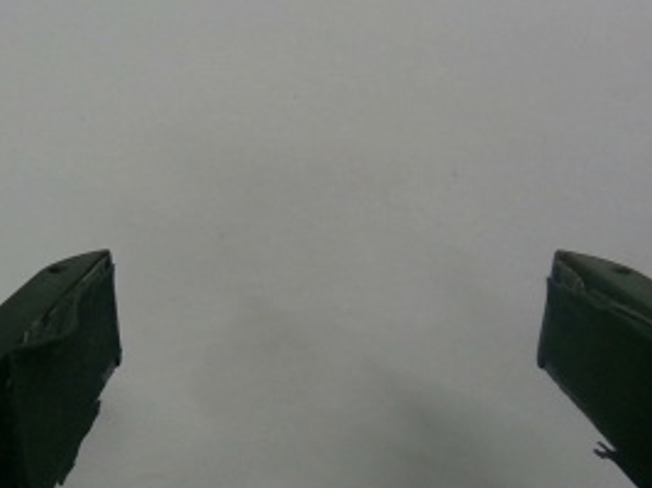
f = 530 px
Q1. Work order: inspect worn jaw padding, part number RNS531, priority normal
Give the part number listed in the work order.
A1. RNS531

Q2. Please report the distance between the lens and the point at <440, 74>.
A2. around 193 millimetres

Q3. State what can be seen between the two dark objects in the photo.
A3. Only a bare, pale grey surface is between the two dark objects.

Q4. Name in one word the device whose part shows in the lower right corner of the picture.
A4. Gripper

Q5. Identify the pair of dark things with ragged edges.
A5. They are the two fingers of the gripper.

